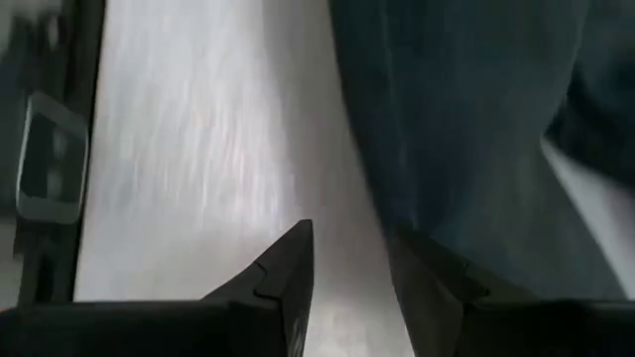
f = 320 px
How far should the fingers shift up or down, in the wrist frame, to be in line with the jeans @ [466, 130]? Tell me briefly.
Nudge it 21 mm up.
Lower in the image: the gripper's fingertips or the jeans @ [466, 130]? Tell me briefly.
In the image, the gripper's fingertips appear lower than the jeans @ [466, 130].
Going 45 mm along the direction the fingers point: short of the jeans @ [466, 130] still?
yes
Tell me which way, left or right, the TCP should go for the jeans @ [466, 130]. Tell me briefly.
I'd say right.
